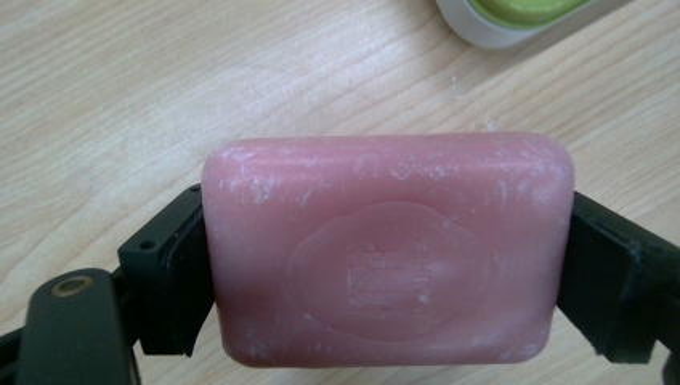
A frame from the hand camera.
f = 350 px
Planning a pinch grasp on the pink soap bar at 388,236: how wide is it? Around 51 mm.
What is the maximum extent of the pink soap bar at 388,236? Around 76 mm.
